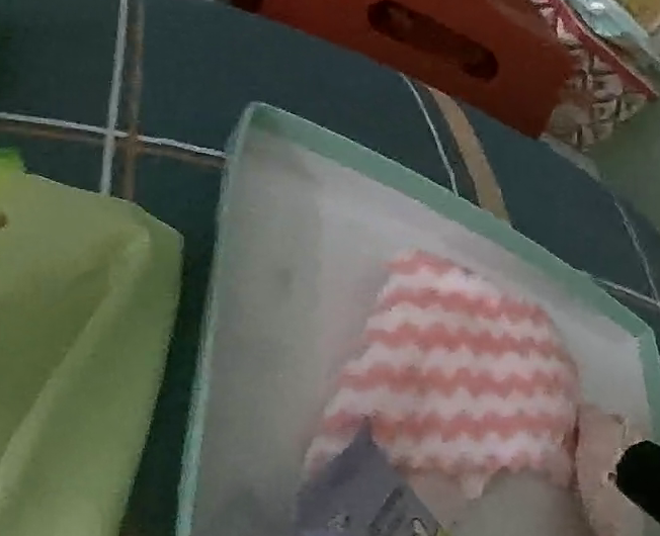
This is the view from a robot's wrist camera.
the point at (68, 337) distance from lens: 16.9 centimeters
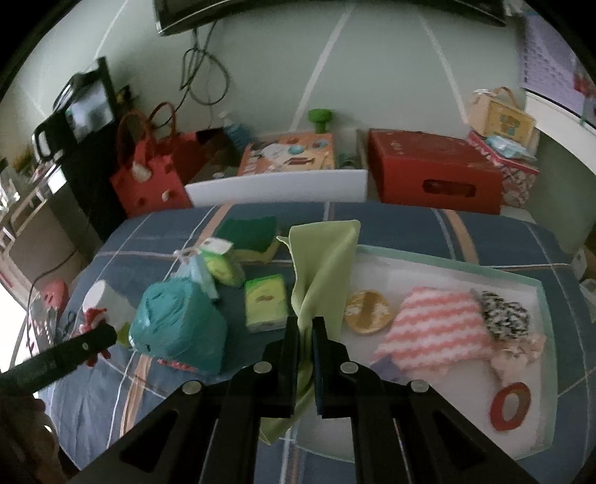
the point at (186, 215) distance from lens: 44.7 centimeters
